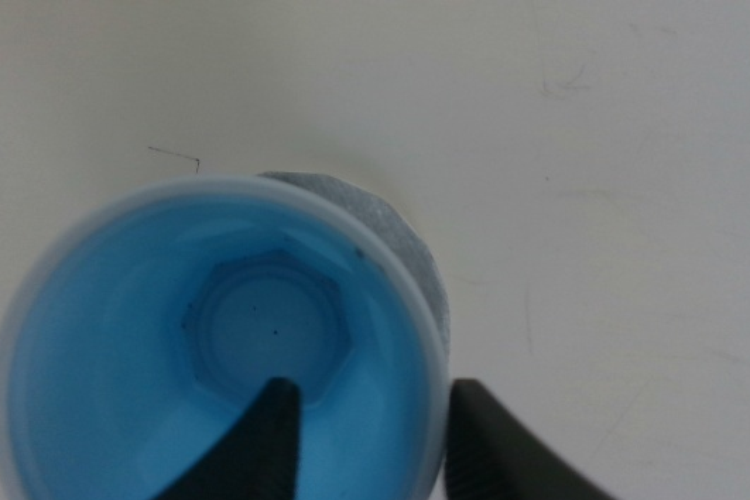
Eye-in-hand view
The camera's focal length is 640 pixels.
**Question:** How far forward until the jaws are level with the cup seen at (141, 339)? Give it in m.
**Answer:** 0.017 m

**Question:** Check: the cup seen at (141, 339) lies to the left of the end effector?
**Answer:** yes

